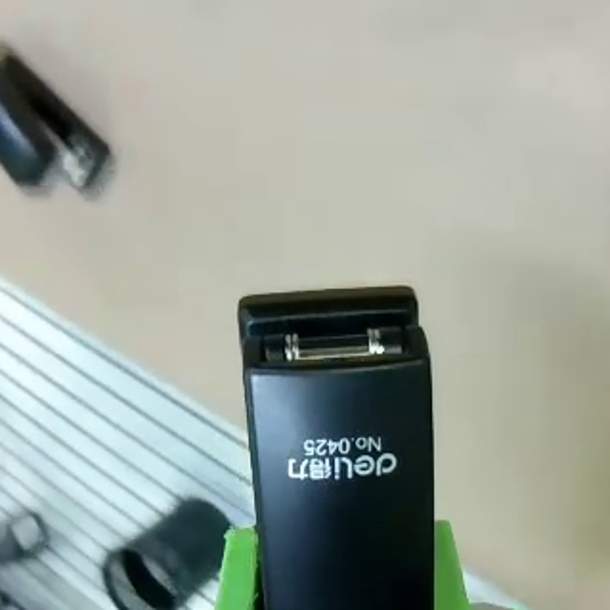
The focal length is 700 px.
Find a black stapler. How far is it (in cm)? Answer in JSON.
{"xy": [337, 557], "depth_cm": 10.4}
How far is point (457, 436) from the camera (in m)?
0.337
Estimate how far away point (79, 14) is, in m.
0.355
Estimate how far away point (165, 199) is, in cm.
37.0
